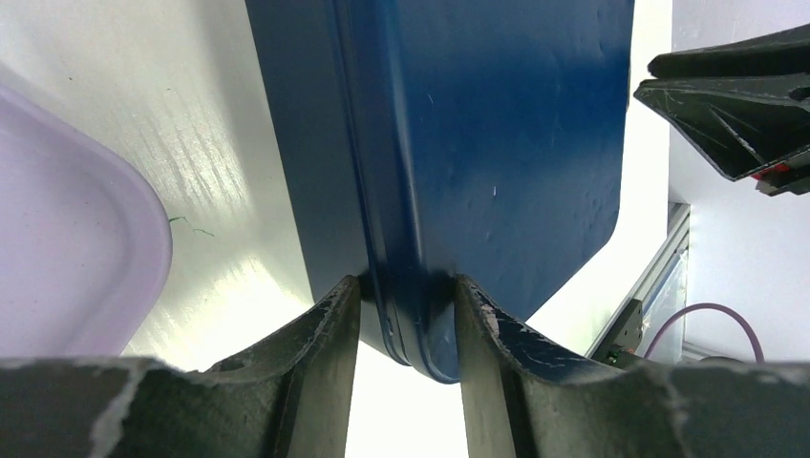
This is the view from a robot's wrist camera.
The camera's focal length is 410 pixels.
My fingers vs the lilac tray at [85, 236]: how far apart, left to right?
left by 97 millimetres
